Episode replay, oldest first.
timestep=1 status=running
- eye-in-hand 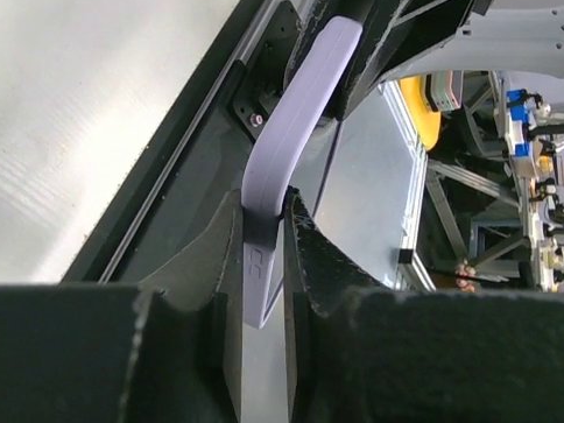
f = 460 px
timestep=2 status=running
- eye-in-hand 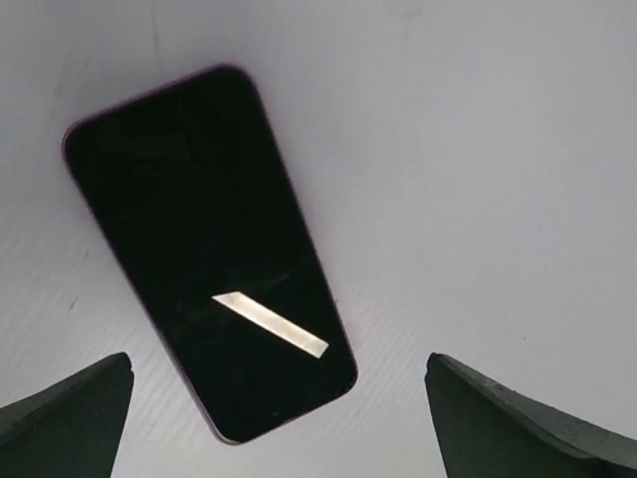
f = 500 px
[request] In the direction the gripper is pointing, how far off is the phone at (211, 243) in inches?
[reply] 2.1 in
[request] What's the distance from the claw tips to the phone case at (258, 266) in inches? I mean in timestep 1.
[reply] 0.9 in
